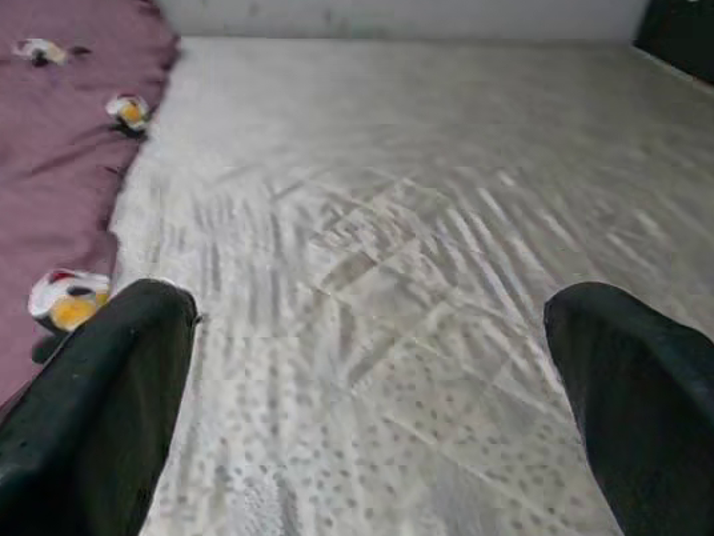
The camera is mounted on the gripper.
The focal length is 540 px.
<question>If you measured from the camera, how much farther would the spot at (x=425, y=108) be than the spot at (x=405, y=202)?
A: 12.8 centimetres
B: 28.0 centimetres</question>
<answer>B</answer>
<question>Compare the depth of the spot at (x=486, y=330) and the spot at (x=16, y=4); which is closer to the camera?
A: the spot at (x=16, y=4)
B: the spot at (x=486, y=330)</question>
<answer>B</answer>
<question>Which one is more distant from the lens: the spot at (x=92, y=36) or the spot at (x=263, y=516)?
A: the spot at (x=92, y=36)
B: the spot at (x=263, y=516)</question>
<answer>A</answer>
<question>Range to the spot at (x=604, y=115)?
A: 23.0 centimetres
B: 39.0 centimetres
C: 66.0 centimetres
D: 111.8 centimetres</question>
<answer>D</answer>
